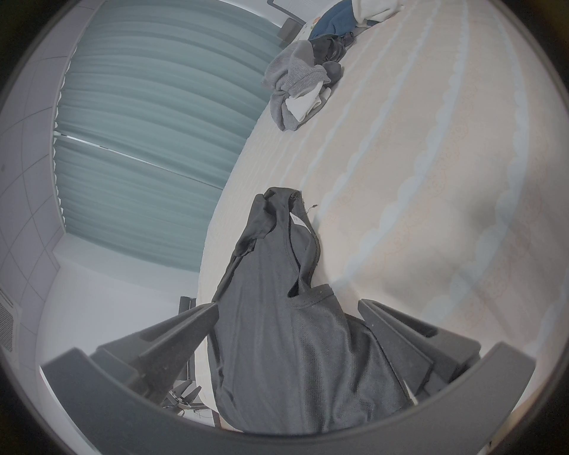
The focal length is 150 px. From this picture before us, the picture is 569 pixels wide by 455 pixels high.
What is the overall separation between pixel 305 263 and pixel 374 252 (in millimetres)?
75

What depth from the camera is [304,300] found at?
14.3 centimetres

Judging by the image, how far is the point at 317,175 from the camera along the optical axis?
0.218 m

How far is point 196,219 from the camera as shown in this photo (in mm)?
1795

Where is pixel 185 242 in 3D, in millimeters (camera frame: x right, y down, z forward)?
(-1406, 208, 1960)

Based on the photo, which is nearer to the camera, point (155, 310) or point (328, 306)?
point (328, 306)

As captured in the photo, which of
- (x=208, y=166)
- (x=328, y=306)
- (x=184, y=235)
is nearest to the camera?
(x=328, y=306)

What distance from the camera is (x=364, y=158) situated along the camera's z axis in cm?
15.5

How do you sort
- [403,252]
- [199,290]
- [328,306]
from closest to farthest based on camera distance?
[403,252], [328,306], [199,290]

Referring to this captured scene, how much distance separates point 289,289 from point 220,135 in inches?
62.27

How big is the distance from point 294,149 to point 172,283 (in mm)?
2669

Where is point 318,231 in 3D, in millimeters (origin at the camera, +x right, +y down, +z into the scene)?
(43, 5, 186)

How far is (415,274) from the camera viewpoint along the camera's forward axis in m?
0.088

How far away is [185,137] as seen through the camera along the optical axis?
3.882ft

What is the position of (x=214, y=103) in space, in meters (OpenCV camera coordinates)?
(-0.630, -1.127, 1.082)

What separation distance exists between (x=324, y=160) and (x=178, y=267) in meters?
2.763

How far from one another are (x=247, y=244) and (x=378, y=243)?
27.4cm

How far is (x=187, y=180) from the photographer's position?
57.65 inches

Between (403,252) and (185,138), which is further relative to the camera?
(185,138)

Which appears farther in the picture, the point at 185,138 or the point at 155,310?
the point at 155,310

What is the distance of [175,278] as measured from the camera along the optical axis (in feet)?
6.831

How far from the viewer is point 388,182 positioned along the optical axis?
12.6 cm

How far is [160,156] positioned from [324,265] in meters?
1.817
